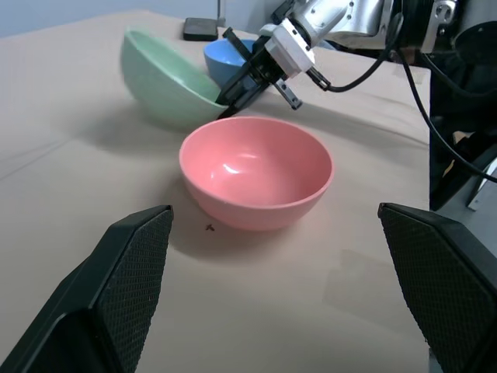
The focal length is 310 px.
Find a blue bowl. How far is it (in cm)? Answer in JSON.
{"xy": [230, 65], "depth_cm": 42.1}
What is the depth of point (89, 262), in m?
0.066
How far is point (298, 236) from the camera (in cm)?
26.1
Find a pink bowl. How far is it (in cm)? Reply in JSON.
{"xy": [256, 171], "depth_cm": 31.8}
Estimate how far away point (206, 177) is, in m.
0.290
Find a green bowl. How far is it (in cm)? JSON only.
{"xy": [169, 87], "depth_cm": 29.5}
